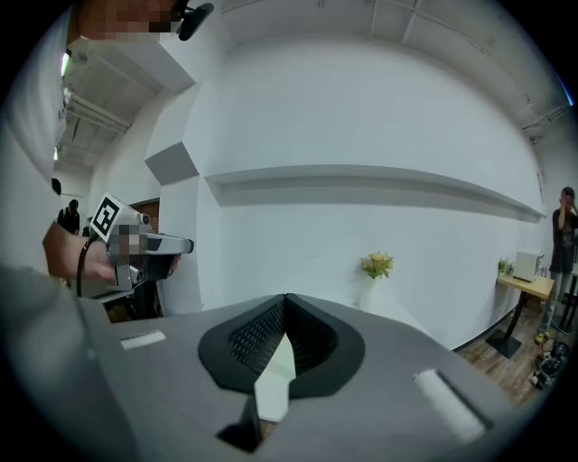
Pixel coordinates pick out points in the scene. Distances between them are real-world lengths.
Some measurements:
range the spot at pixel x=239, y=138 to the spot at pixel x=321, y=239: 720 millimeters
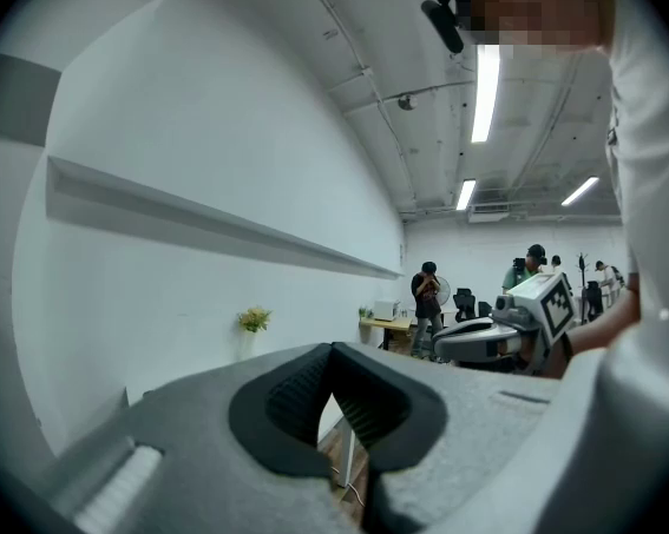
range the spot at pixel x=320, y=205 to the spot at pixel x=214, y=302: 937 millimeters
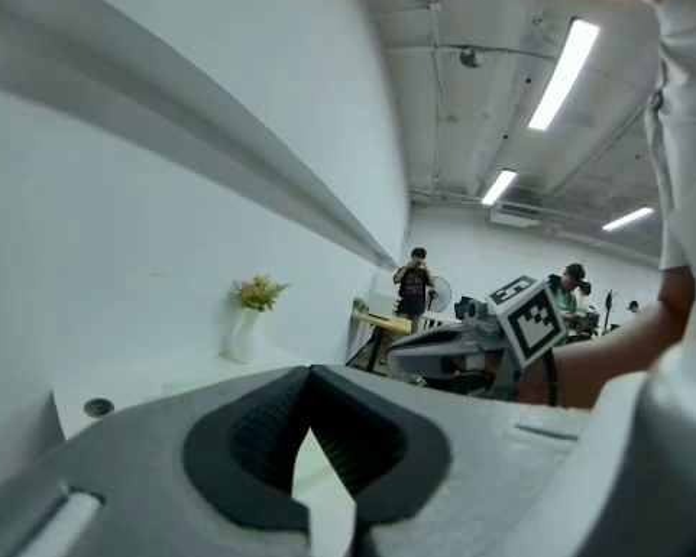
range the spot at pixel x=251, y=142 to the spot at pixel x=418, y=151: 3356 millimeters
